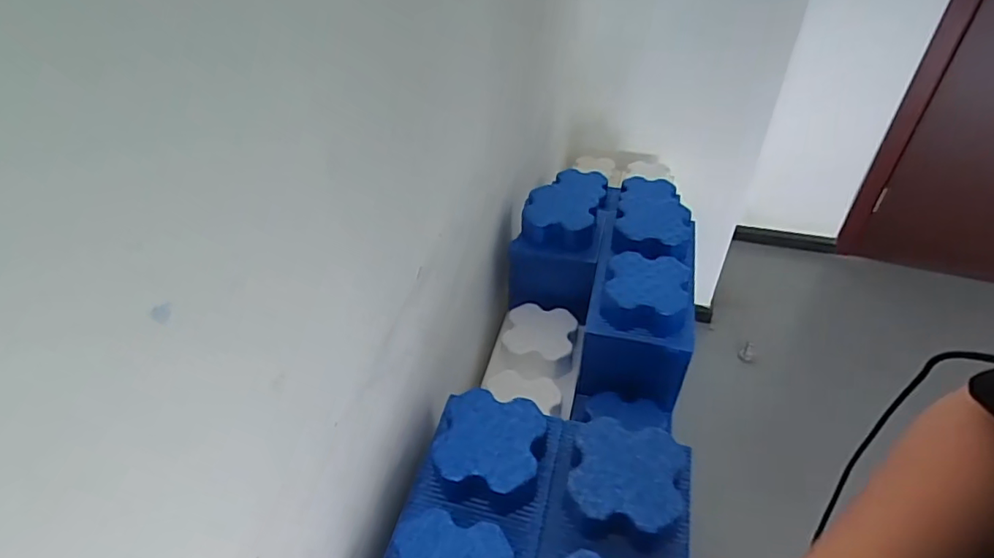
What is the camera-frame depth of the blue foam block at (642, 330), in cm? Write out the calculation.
Edge pixels: (667, 182), (628, 398)
Physical size across the view ≈ 34.9 cm
Size in the image = sqrt((667 - 628)^2 + (398 - 182)^2) = 219 px
Focal length ≈ 550 px
Depth = focal length * physical size / size in the image = 550 * 34.9 / 219 = 87.6 cm
